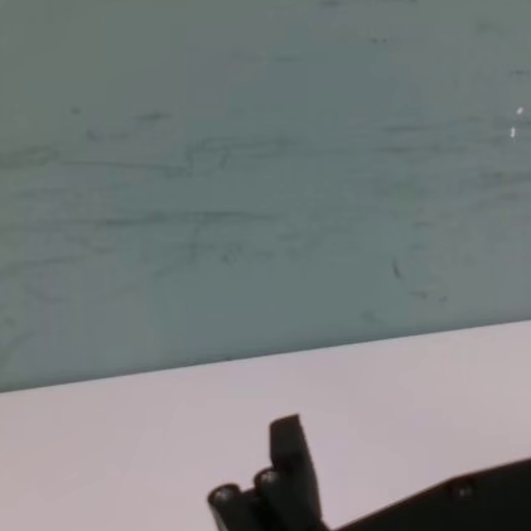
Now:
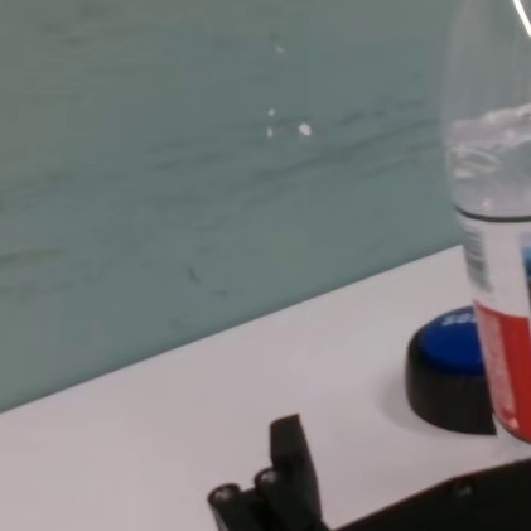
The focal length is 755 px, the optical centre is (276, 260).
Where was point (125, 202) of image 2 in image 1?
[345, 180]
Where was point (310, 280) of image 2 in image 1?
[521, 302]
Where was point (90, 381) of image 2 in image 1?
[272, 356]
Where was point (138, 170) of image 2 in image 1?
[365, 150]
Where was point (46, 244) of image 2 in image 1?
[259, 208]
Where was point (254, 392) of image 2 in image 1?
[453, 408]
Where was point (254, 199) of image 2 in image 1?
[479, 202]
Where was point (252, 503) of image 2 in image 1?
on the gripper
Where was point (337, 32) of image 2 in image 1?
out of view
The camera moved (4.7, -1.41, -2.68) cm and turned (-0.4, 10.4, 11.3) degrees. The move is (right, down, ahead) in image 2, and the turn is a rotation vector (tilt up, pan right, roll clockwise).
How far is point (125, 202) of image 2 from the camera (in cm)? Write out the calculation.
Match in image 1: (345, 180)
Lens distortion: small
With the camera's turn undone = (345, 180) rotated by (0.4, -10.4, -11.3) degrees = (191, 176)
Shift in x = 191 − 125 = 66 px
Pixels from centre = 191 − 276 = -85 px
Depth = (focal length × move right − pixels from centre × move ahead) ÷ shift = (755 × 4.7 − (-85) × (-2.68)) ÷ 66 = (3548.5 − 227.8) ÷ 66 = 3320.7 ÷ 66 = 50.3 cm
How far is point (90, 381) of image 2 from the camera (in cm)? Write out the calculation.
Match in image 1: (272, 356)
Lens distortion: small
With the camera's turn undone = (272, 356) rotated by (0.4, -10.4, -11.3) degrees = (153, 365)
Shift in x = 153 − 90 = 63 px
Pixels from centre = 153 − 276 = -123 px
Depth = (focal length × move right − pixels from centre × move ahead) ÷ shift = (755 × 4.7 − (-123) × (-2.68)) ÷ 63 = (3548.5 − 329.64) ÷ 63 = 3218.86 ÷ 63 = 51.1 cm
